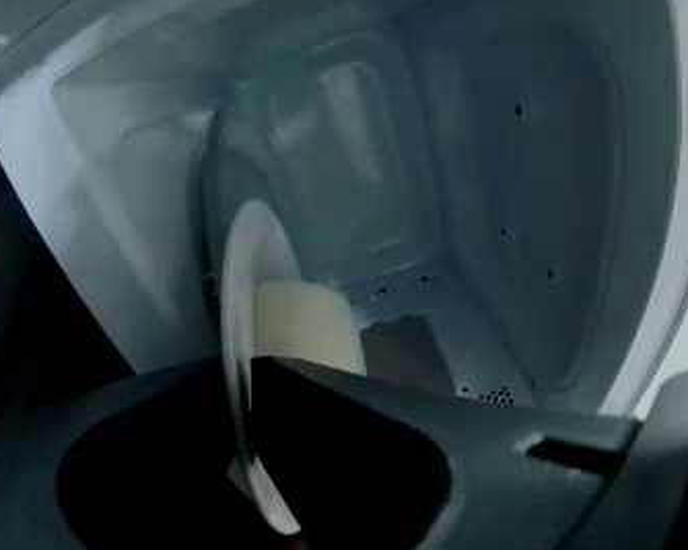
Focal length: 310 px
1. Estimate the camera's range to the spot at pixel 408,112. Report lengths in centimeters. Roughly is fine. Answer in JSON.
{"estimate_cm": 31}
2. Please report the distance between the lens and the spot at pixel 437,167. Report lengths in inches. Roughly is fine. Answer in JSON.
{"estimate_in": 13}
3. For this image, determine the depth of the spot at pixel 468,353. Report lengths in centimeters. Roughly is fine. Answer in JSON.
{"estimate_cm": 30}
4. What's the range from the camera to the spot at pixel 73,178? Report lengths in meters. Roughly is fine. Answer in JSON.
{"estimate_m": 0.06}
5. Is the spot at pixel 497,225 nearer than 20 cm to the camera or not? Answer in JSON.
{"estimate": false}
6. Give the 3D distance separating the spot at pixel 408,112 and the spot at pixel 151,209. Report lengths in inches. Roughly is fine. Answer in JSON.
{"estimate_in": 12}
